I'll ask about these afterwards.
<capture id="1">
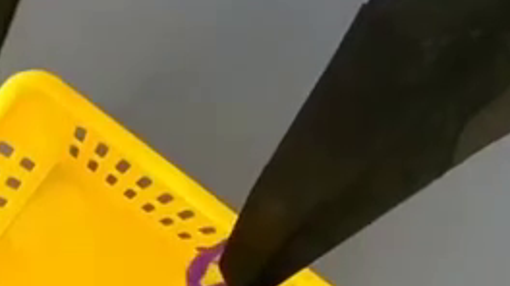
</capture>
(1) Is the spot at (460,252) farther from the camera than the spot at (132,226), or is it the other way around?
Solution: The spot at (460,252)
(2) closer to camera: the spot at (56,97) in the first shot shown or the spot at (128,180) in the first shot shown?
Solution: The spot at (56,97) in the first shot shown
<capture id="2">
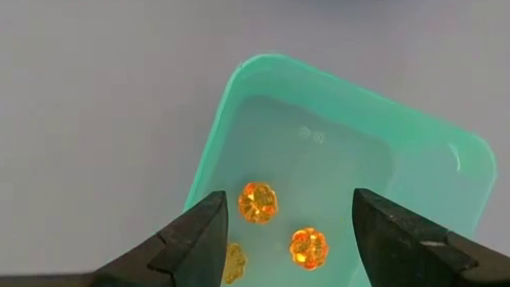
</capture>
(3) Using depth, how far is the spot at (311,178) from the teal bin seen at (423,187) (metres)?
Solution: 0.063 m
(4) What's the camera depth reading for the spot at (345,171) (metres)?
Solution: 0.205 m
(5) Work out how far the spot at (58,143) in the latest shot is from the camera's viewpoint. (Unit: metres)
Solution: 0.185 m
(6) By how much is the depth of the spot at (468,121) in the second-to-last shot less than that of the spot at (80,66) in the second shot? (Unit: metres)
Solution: 0.091 m
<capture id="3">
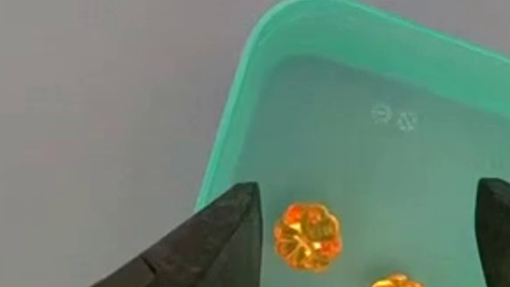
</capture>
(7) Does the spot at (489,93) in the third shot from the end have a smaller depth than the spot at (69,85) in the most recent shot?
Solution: Yes
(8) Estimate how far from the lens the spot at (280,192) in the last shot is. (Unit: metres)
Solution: 0.201 m
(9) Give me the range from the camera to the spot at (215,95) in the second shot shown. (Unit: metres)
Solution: 0.194 m
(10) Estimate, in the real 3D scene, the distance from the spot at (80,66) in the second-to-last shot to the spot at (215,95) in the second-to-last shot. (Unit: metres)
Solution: 0.075 m
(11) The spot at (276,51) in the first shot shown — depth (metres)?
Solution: 0.223 m
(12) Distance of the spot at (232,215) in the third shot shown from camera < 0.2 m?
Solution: Yes
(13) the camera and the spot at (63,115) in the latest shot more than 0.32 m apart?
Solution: No
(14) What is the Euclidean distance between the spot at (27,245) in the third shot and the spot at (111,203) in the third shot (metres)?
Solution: 0.031 m
